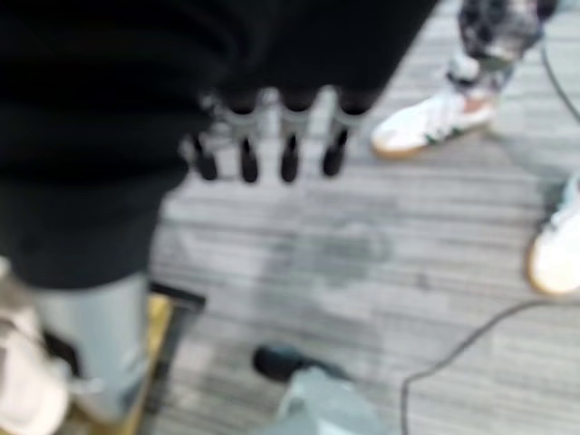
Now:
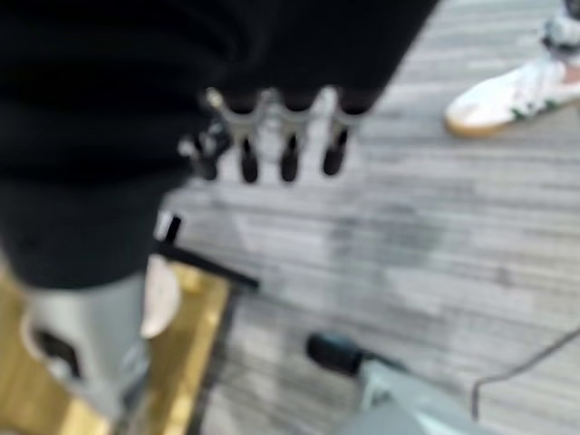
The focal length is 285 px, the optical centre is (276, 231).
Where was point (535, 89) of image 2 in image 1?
[442, 117]
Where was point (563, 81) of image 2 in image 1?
[464, 110]
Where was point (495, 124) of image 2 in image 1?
[412, 147]
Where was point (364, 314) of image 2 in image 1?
[306, 323]
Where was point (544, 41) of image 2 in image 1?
[447, 76]
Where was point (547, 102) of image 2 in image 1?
[453, 129]
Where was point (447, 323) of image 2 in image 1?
[377, 327]
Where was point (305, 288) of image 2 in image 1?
[251, 302]
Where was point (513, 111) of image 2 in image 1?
[426, 136]
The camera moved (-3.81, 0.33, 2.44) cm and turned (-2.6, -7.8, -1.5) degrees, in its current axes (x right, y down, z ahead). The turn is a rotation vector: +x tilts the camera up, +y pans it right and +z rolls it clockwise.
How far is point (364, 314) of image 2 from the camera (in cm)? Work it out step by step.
In image 1: (306, 323)
Lens distortion: small
Corrected for the turn = (306, 323) rotated by (2.6, 7.8, 1.5) degrees = (343, 312)
Parallax in x = 343 - 364 = -21 px
Pixels from centre = 343 - 276 = 67 px
Depth = (focal length * move right - pixels from centre * move ahead) / parallax = (285 * (-3.81) - 67 * 2.44) / (-21) = (-1085.85 - 163.48) / (-21) = -1249.33 / (-21) = 59.5 cm
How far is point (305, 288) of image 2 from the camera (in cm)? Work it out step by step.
In image 1: (251, 302)
Lens distortion: small
Corrected for the turn = (251, 302) rotated by (2.6, 7.8, 1.5) degrees = (288, 288)
Parallax in x = 288 - 305 = -17 px
Pixels from centre = 288 - 276 = 12 px
Depth = (focal length * move right - pixels from centre * move ahead) / parallax = (285 * (-3.81) - 12 * 2.44) / (-17) = (-1085.85 - 29.28) / (-17) = -1115.13 / (-17) = 65.6 cm
